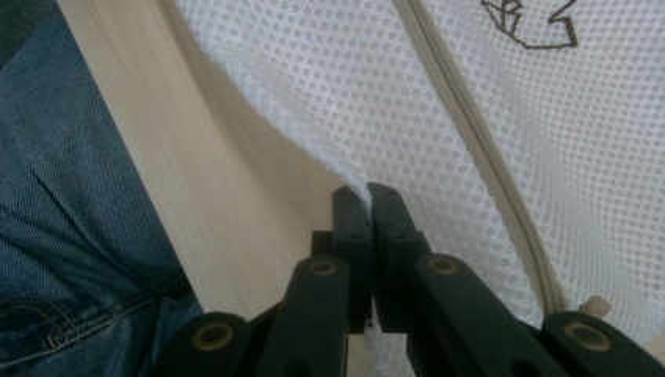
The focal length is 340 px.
> Estimate the distance between the camera and the point at [146, 241]. Use metres. Answer in a sentence.
Along the camera's viewing axis, the point at [146, 241] is 0.242m out.
> Estimate the distance between the camera and the point at [421, 280]. Use metres. Answer in a sentence.
Along the camera's viewing axis, the point at [421, 280] is 0.066m out.
> Estimate the distance between the camera and the point at [642, 175]. Use metres. Answer in a sentence.
Along the camera's viewing axis, the point at [642, 175] is 0.146m out.
> Estimate the distance between the camera and the point at [112, 318]. Use metres. Answer in a sentence.
Along the camera's viewing axis, the point at [112, 318] is 0.214m out.
> Estimate the distance between the camera and the point at [90, 204]. Use metres. Answer in a sentence.
Along the camera's viewing axis, the point at [90, 204] is 0.225m out.
> Estimate the distance between the camera and the point at [483, 85]. Use metres. Answer in a sentence.
Along the camera's viewing axis, the point at [483, 85] is 0.120m out.
> Looking at this photo, what's the depth of the point at [353, 102]? Use metres. Answer in a sentence.
The z-distance from the camera to the point at [353, 102] is 0.114m.
